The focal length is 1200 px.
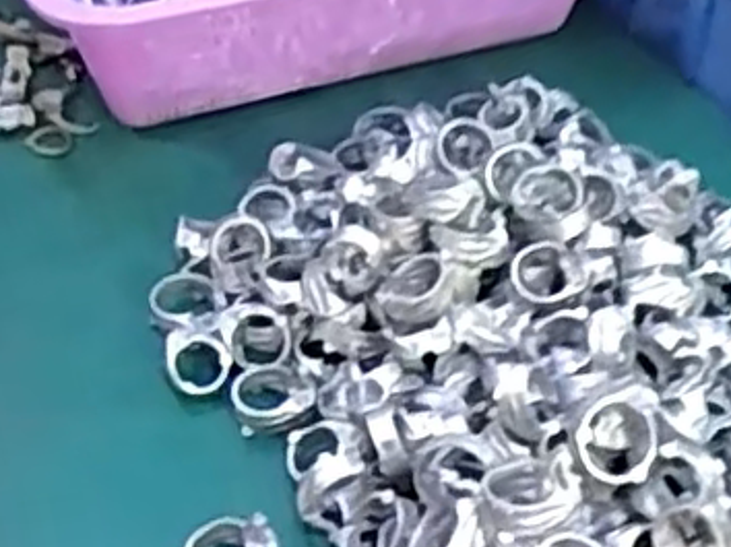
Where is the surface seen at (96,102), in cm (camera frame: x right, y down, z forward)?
(-12.6, -8.1, 57.2)

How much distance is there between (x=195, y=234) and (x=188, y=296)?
25mm

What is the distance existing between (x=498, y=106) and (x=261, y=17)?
0.411 feet

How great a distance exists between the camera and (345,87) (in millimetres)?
591

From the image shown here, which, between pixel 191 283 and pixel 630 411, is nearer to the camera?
pixel 630 411

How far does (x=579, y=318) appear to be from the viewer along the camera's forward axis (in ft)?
1.450

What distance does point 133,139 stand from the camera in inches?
21.90

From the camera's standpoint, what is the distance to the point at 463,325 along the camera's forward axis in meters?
0.421

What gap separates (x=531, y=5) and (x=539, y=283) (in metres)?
0.204

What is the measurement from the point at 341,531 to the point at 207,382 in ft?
0.263

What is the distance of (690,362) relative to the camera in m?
0.422

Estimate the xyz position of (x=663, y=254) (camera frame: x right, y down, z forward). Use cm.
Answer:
(11.4, -0.7, 45.3)

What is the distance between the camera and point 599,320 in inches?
16.65

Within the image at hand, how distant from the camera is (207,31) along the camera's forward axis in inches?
22.83

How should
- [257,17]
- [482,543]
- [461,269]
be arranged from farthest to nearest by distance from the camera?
[257,17], [461,269], [482,543]

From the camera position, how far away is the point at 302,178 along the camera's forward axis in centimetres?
50.4

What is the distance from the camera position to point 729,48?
572 millimetres

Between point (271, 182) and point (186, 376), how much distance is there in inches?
3.98

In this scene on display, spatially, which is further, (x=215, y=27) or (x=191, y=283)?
(x=215, y=27)

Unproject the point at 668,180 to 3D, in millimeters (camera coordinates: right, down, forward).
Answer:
(127, -39, 497)

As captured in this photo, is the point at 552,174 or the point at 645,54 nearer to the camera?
the point at 552,174

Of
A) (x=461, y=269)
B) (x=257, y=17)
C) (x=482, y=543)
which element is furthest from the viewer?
(x=257, y=17)

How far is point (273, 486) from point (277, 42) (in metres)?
0.250
